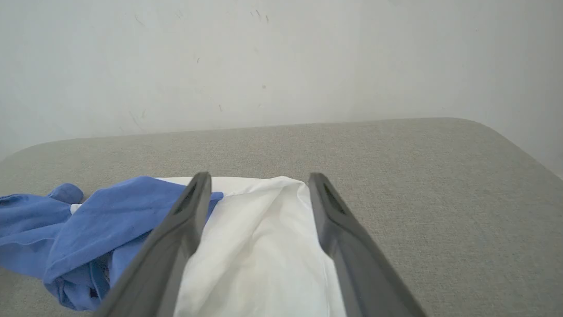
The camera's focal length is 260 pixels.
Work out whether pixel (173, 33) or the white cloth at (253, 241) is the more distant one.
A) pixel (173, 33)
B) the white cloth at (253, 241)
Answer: A
